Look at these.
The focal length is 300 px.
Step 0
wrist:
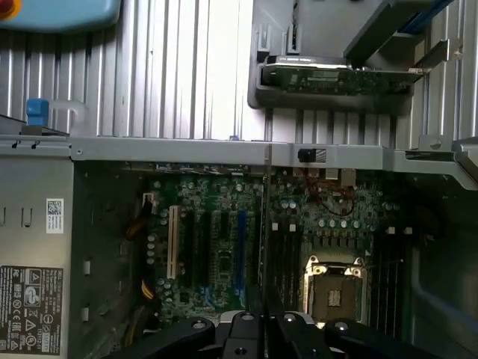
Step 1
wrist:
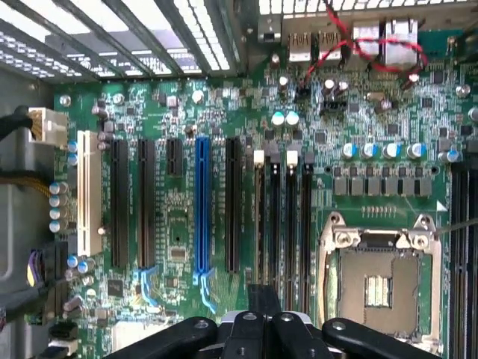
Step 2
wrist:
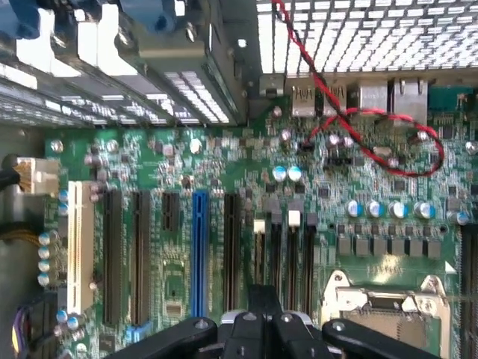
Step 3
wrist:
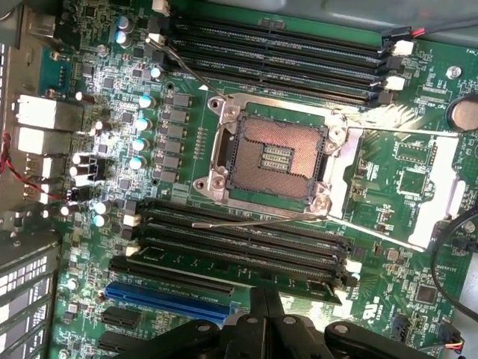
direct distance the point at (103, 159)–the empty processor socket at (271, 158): 11.7 centimetres
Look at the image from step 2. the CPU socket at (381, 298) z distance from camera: 18.1 centimetres
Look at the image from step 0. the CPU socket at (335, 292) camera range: 35.7 centimetres
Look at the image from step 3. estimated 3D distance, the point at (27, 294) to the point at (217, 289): 12.8 centimetres
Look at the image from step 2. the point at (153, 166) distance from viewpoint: 20.0 centimetres
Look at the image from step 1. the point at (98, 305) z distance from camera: 21.7 centimetres
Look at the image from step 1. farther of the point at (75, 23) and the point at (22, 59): The point at (22, 59)
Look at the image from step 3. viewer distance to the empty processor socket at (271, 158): 20.0 centimetres
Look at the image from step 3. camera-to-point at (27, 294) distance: 19.5 centimetres
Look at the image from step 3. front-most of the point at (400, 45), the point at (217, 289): The point at (400, 45)
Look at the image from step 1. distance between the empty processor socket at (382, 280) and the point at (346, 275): 2.3 centimetres
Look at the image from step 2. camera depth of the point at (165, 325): 19.9 centimetres
